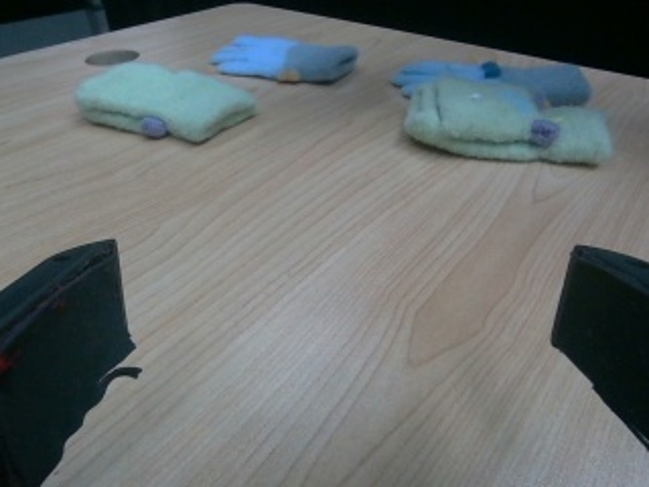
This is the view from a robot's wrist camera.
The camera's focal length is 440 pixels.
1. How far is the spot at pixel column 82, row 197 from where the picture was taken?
224 millimeters.
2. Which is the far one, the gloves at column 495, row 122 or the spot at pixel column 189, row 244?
The gloves at column 495, row 122.
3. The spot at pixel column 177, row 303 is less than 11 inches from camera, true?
Yes.
